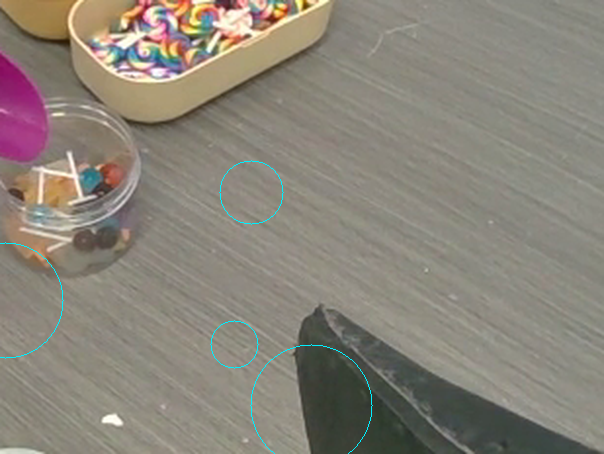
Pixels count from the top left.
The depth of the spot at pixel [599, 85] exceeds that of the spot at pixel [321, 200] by 0.100 meters.
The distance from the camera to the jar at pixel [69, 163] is 0.473 meters.
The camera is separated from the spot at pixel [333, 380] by 0.127 meters.
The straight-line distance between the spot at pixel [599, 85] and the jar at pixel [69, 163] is 0.373 meters.
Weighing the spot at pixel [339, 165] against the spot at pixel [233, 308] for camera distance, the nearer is the spot at pixel [233, 308].
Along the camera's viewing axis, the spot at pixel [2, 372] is 0.426 meters out.
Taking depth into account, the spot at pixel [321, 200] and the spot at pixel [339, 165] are 0.031 meters apart.
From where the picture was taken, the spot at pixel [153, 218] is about 0.503 meters away.
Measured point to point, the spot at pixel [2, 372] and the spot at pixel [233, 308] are 0.131 meters apart.
